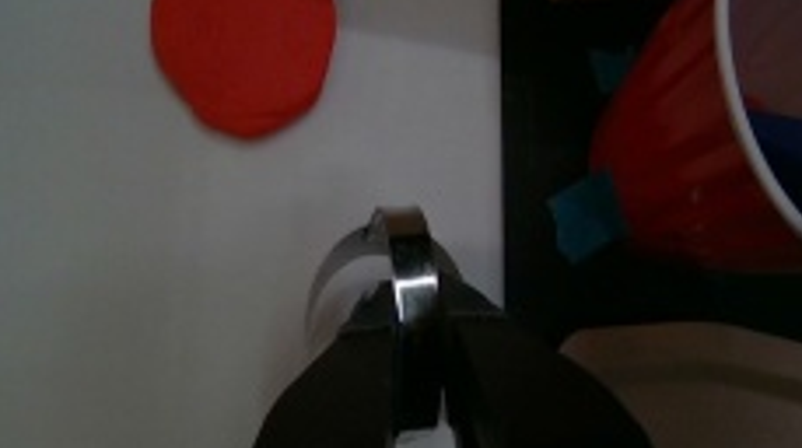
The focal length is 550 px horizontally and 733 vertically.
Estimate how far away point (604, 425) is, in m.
0.078
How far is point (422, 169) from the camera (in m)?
0.237
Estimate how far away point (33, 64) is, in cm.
23.0
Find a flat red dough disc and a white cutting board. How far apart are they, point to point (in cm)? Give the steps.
Flat red dough disc: at (243, 12), depth ~ 22.8 cm
White cutting board: at (117, 285), depth ~ 21.9 cm
Difference across the image ~ 9.8 cm
Depth difference = 22.8 - 21.9 = 0.9 cm
Distance = sqrt(difference across the image**2 + depth difference**2) = sqrt(9.8**2 + 0.9**2) = 9.8 cm
